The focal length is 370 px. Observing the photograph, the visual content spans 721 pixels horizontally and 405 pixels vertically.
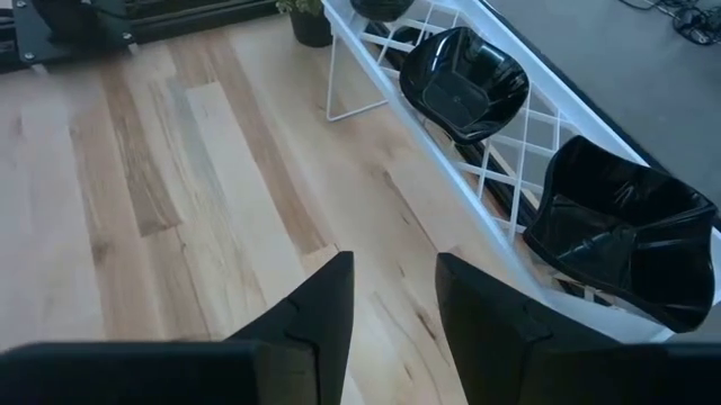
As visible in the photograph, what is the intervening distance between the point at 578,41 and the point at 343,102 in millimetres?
2083

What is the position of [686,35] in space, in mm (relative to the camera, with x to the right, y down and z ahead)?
(1890, -975, 2092)

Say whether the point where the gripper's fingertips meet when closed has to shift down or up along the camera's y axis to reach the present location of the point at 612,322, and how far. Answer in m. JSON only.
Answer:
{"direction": "down", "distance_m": 0.050}

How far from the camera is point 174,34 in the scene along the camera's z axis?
0.496 m

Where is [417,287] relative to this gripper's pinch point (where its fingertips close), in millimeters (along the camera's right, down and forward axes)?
(45, 64, 250)

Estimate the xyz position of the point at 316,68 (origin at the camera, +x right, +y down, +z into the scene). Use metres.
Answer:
(-0.060, -0.184, 0.494)

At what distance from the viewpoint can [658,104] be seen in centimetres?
178.5

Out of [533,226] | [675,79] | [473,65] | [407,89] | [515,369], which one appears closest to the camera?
[515,369]

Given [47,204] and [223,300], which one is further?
[47,204]

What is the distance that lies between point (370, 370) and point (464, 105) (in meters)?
0.234

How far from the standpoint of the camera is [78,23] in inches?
17.33

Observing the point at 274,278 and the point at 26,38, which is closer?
the point at 274,278

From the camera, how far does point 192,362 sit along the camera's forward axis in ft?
0.114

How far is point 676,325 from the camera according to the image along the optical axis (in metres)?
0.175

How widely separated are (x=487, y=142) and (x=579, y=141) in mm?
60

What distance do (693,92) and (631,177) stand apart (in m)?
2.319

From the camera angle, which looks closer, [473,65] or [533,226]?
[533,226]

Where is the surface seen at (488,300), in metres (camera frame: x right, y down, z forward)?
(0.026, 0.020, 0.073)

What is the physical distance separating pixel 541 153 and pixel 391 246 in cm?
17.1

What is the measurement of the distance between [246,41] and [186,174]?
230 millimetres

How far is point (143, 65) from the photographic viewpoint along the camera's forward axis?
467 millimetres

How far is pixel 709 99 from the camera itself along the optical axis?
1837mm

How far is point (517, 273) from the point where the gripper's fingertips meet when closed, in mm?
134

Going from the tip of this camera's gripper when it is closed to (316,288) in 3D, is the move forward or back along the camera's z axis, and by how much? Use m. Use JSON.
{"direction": "back", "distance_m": 0.030}

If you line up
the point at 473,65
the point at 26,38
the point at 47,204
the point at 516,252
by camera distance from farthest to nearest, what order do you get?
the point at 26,38 → the point at 47,204 → the point at 473,65 → the point at 516,252

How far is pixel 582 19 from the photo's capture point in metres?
2.079

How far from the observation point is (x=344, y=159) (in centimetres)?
42.5
